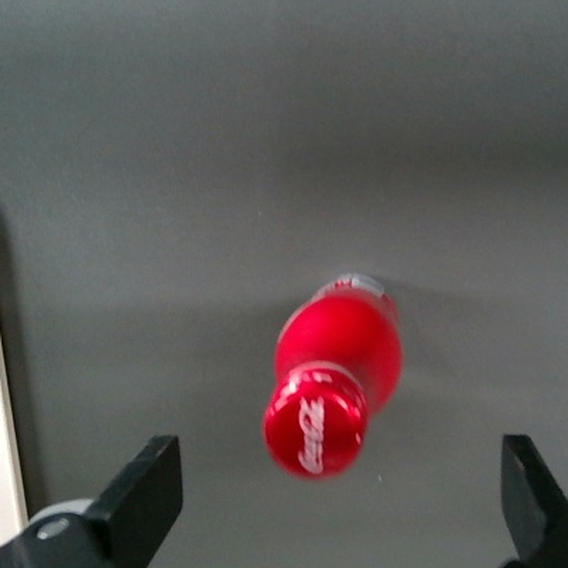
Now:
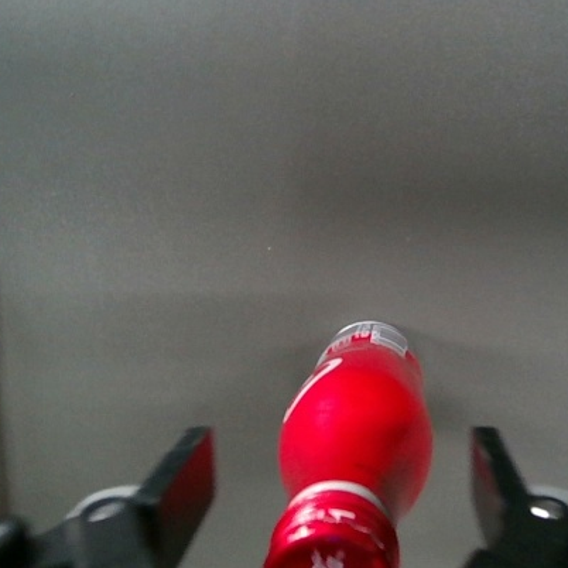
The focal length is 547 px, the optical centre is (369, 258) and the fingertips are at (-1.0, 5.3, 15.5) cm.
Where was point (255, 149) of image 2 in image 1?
[242, 125]
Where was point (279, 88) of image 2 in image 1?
[261, 70]
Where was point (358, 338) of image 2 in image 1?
[340, 284]
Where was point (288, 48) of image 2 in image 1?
[268, 34]
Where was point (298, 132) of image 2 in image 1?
[280, 109]
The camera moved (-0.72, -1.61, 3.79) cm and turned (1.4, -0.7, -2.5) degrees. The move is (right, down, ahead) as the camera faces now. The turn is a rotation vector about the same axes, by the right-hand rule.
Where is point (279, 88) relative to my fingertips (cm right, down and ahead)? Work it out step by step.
Same point in image 1: (261, 70)
Lens distortion: small
With the camera's turn undone = (261, 70) rotated by (-1.4, 0.7, 2.5) degrees = (277, 81)
Shift in y = 81 − 88 = -7 px, too small to triangulate
Depth ≈ 28.4 cm
Right of the camera = (x − centre x) × depth / focal length = (279 − 369) × 28.4 / 547 = -4.7 cm
Down from the camera = (y − centre y) × depth / focal length = (88 − 258) × 28.4 / 547 = -8.8 cm
From the fingertips = (right, down, depth) − fingertips = (-4.7, -8.8, 28.4) − (-1.0, 5.3, 15.5) = (-3.7, -14.1, 12.9) cm
Would the fingertips close on that exact spot? no
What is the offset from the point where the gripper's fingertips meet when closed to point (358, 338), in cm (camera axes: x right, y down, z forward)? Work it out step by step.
Same point in image 1: (340, 284)
Lens distortion: small
With the camera's turn undone = (340, 284) rotated by (-1.4, 0.7, 2.5) degrees = (345, 296)
Shift in y = 296 − 338 = -42 px
Pixels from centre = 296 − 258 = 38 px
Depth = (focal length × move down − pixels from centre × move ahead) / shift = (547 × (-1.61) − 38 × 3.79) / (-42) = (-880.67 − 144.02) / (-42) = -1024.69 / (-42) = 24.4 cm
Right of the camera = (x − centre x) × depth / focal length = (358 − 369) × 24.4 / 547 = -0.5 cm
Down from the camera = (y − centre y) × depth / focal length = (338 − 258) × 24.4 / 547 = 3.6 cm
From the fingertips = (right, down, depth) − fingertips = (-0.5, 3.6, 24.4) − (-1.0, 5.3, 15.5) = (0.5, -1.7, 8.9) cm
Would the fingertips close on that exact spot? no
